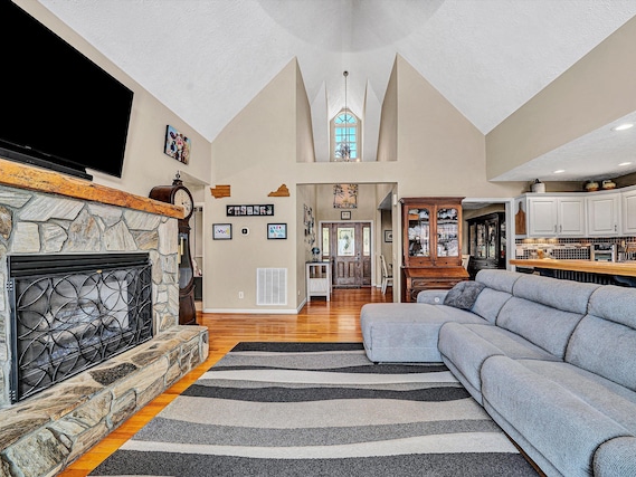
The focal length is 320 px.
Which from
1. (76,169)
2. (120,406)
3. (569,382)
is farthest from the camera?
(76,169)

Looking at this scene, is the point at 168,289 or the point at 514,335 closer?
the point at 514,335

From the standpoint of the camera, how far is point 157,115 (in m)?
3.73

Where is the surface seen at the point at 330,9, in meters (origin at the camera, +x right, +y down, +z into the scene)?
(0.18, -3.35, 4.65)

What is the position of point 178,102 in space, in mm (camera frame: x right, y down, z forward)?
(-1755, -1717, 4027)

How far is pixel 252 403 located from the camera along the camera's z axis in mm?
2249

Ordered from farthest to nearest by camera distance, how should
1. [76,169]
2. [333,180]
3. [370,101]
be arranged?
1. [370,101]
2. [333,180]
3. [76,169]

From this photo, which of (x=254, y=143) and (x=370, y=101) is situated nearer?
(x=254, y=143)

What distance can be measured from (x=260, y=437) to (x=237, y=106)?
4806mm

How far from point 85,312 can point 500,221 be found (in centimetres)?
635

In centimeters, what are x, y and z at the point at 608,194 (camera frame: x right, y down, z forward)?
(456, -68, 491)

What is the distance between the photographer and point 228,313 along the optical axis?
5.25 meters

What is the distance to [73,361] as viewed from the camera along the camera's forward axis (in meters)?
2.04

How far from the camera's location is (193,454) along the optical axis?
5.60ft

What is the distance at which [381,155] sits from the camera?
735cm

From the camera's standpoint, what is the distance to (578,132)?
3270mm

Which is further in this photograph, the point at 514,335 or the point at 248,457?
the point at 514,335

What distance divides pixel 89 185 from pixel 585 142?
4.64 m

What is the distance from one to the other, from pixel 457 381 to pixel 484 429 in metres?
0.65

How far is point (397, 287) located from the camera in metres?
5.47

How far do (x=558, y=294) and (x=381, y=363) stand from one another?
151 centimetres

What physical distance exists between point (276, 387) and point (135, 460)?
41.6 inches

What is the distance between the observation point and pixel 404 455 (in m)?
1.64
